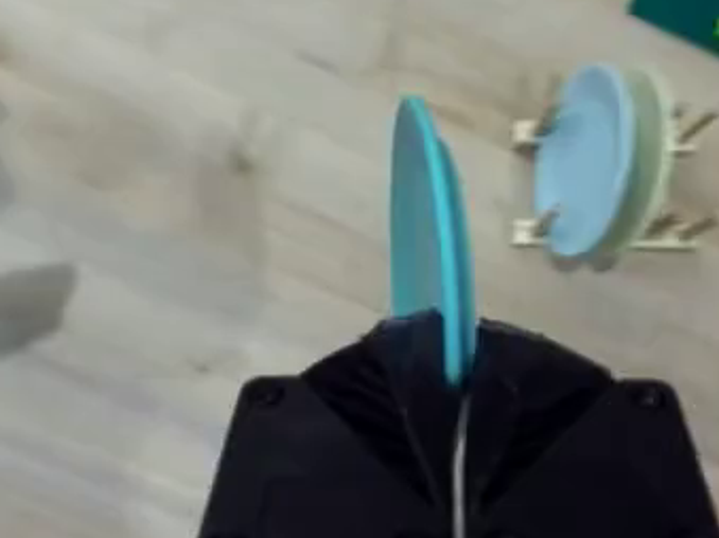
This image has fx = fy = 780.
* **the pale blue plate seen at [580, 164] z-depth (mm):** 453
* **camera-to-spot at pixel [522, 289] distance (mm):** 506
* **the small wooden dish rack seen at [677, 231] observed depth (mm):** 498
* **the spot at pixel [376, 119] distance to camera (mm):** 521
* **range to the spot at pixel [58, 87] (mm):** 518
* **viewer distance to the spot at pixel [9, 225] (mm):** 503
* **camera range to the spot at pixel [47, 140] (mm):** 512
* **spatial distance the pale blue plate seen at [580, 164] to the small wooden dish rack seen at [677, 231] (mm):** 100
